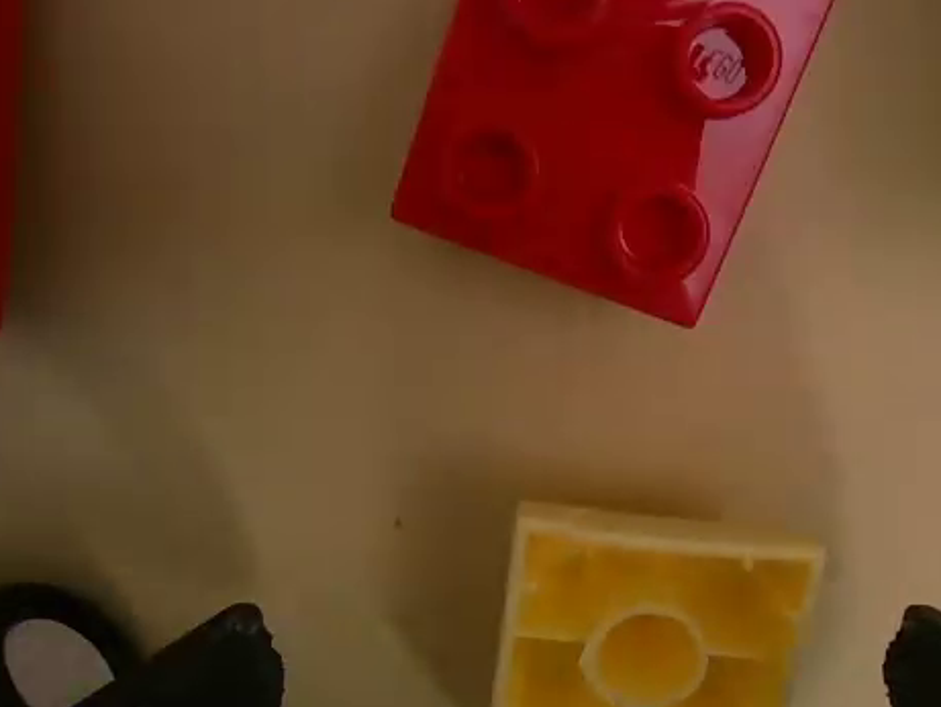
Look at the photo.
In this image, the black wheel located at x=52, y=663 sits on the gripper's left.
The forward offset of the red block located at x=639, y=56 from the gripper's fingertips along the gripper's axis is 0.9 centimetres.
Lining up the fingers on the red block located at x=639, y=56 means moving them 0.6 centimetres right and 6.6 centimetres up.
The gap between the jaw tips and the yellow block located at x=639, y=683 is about 0.9 centimetres.
